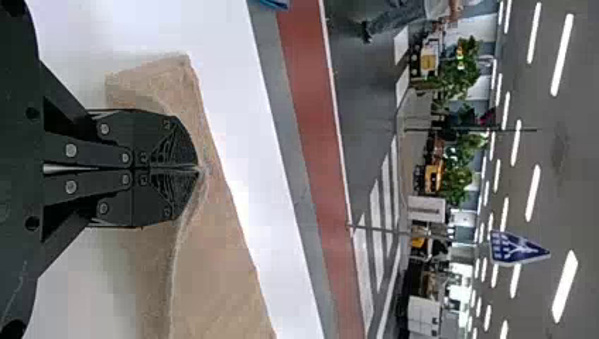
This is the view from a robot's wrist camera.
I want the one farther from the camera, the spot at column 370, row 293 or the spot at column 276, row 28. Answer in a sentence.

The spot at column 370, row 293 is farther.

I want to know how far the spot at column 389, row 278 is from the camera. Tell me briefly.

Approximately 21.9 feet.

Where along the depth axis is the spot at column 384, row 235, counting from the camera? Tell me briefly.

Maybe 19.8 feet.

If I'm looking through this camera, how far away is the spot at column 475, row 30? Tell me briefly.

About 38.3 feet.

